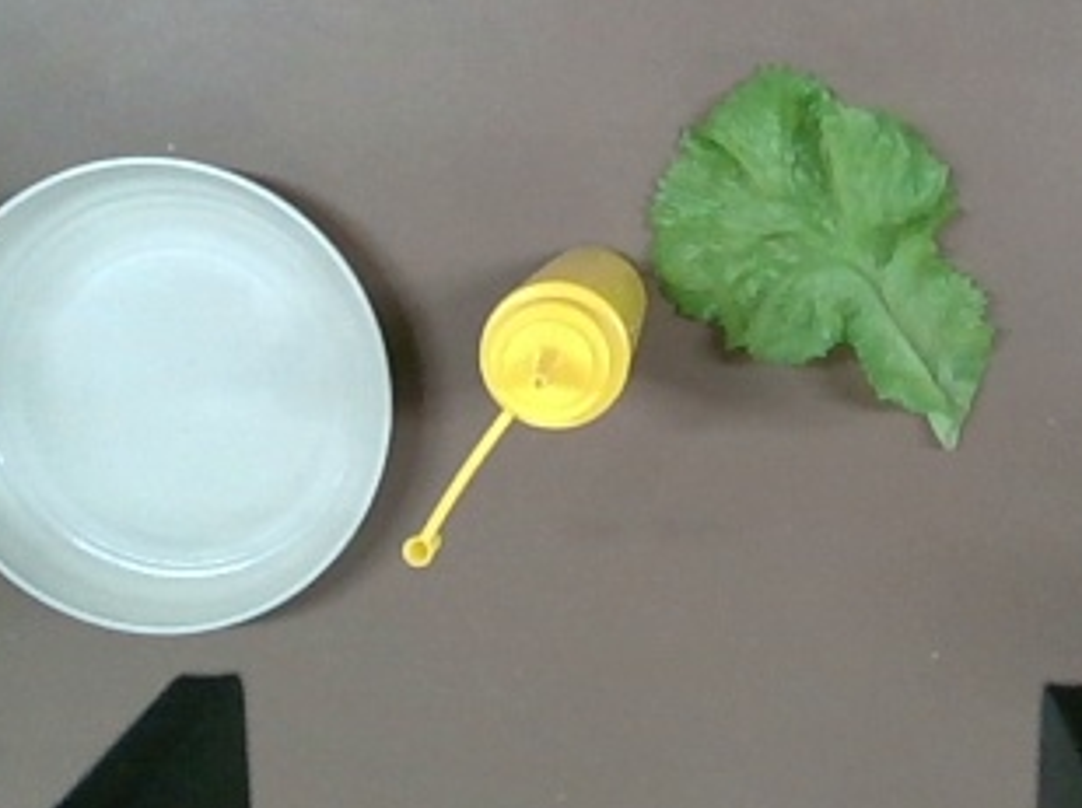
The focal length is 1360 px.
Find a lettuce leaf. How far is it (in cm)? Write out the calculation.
Position in the image: (800, 208)
Opposite edges: (671, 166), (986, 310)
Size in pixels = sqrt((986 - 671)^2 + (310 - 166)^2) = 346 px
Real size: about 14.3 cm
Depth = focal length * real size / size in pixels = 1360 * 14.3 / 346 = 56.2 cm
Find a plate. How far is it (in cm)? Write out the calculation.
Position in the image: (155, 390)
Opposite edges: (154, 159), (154, 631)
Size in pixels = 631 - 159 = 472 px
Real size: about 19.7 cm
Depth = focal length * real size / size in pixels = 1360 * 19.7 / 472 = 56.8 cm
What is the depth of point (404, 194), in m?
0.569
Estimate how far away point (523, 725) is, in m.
0.586
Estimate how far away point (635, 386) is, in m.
0.574
